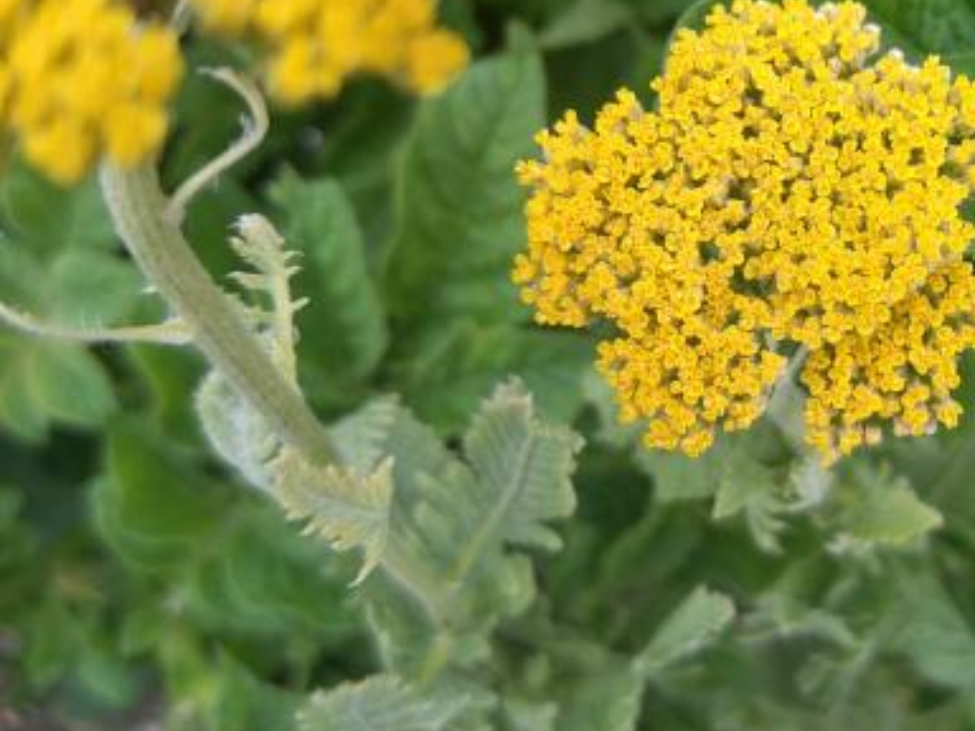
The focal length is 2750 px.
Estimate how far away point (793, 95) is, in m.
0.319
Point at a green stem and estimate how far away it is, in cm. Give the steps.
Pixel: (209, 310)
Endpoints: (102, 166), (323, 465)
Span in the image = sqrt((323 - 102)^2 + (465 - 166)^2) = 372 px
Real span ≈ 4.4 cm
Depth = focal length * real span / span in the image = 2750 * 4.4 / 372 = 32.5 cm
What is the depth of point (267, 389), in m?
0.338
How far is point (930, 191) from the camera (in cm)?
31.8
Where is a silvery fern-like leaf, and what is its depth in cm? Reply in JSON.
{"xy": [387, 729], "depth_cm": 39.1}
